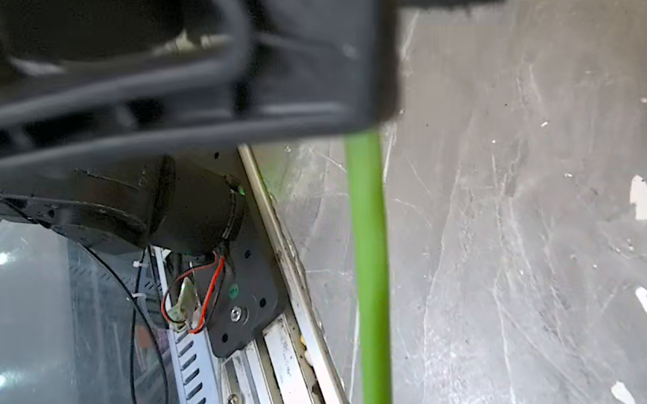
How far off is the point at (638, 192) from the point at (302, 353), in mm? Leave out the unit. 220
Say which is nearer to the lens: the point at (495, 178) or the point at (302, 353). point at (495, 178)
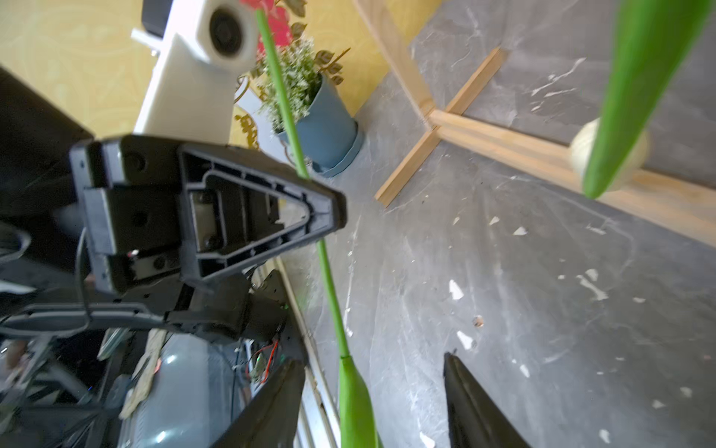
How far off is the point at (452, 392) from the point at (414, 266), in mm? Leave out the unit. 236
Say which is nearer to the lens: the point at (605, 365) or the point at (236, 377). point at (605, 365)
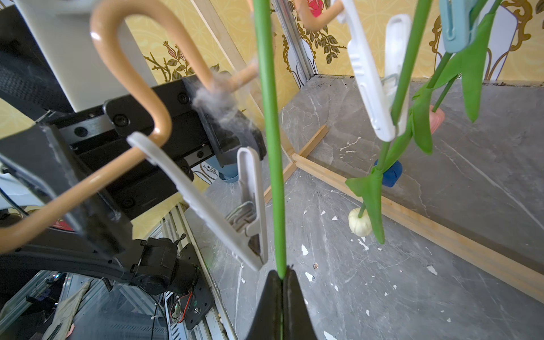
How far off is the point at (87, 291) from the point at (448, 306), in mm? Leave out the unit. 996
Say which is nearer to the lens: the point at (69, 133) or the point at (474, 203). point at (69, 133)
